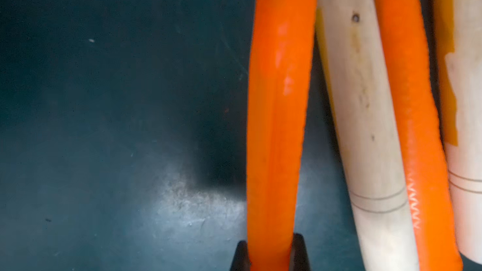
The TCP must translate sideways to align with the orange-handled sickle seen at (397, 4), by 2.1 in right.
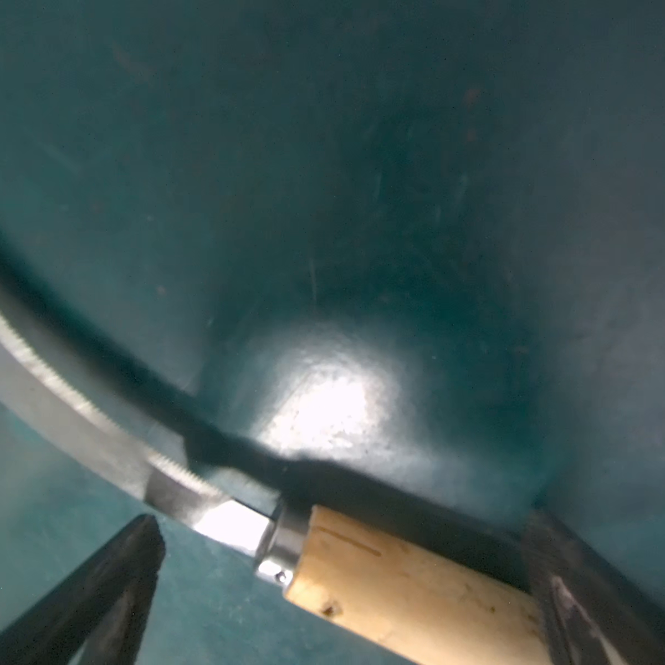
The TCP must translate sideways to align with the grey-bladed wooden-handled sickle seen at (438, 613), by 1.0 in right.
